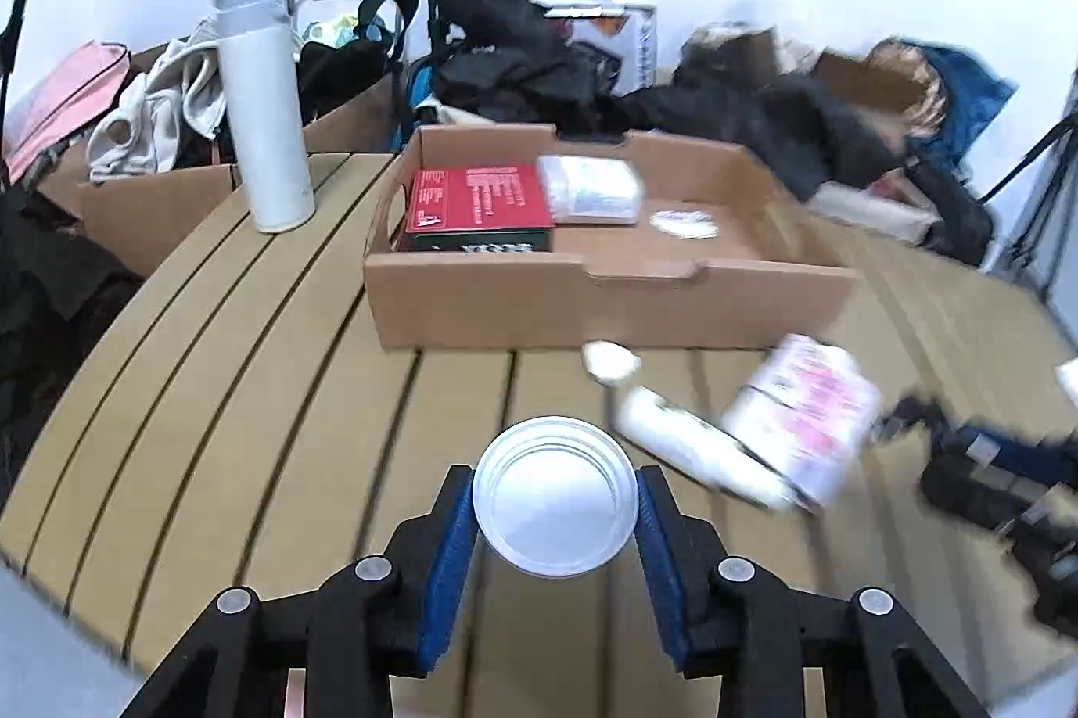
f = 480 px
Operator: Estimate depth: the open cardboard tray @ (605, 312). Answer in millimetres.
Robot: 281 mm
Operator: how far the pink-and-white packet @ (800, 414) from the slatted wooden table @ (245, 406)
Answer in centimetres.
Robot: 33.2 cm
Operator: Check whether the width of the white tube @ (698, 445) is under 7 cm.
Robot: yes
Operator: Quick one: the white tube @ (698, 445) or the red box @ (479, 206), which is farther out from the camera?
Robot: the red box
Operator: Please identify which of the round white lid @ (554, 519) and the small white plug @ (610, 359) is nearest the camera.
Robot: the round white lid
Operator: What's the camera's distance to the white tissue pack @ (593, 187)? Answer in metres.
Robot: 0.370 m
